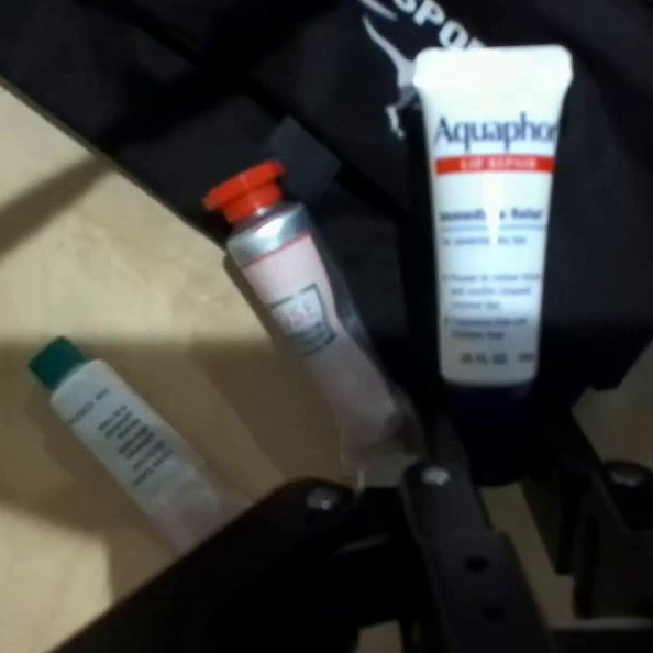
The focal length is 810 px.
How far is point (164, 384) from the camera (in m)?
0.202
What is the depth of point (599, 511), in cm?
12.9
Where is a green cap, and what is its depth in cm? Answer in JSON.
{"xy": [56, 361], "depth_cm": 19.4}
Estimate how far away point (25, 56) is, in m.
0.178
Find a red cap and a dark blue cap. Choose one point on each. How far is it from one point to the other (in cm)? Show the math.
Red cap: pixel (246, 191), depth ≈ 16.7 cm
Dark blue cap: pixel (491, 427), depth ≈ 16.0 cm
Offset in the image plane ≈ 6.9 cm
Depth offset = 16.7 - 16.0 = 0.7 cm
Straight-line distance = √(offset in the image plane² + depth offset²) = √(6.9² + 0.7²) = 6.9 cm
